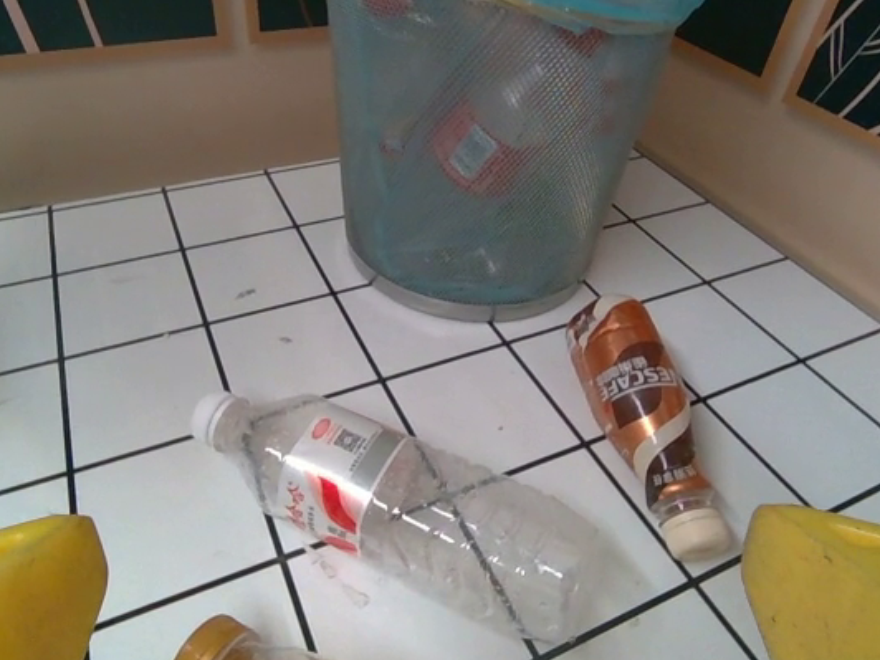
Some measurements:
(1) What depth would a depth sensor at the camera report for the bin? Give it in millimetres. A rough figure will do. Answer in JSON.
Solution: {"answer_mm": 334}
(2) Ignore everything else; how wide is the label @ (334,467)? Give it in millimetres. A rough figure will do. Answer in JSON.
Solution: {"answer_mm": 49}
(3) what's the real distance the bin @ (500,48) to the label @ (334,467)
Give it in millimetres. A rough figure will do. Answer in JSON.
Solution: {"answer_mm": 228}
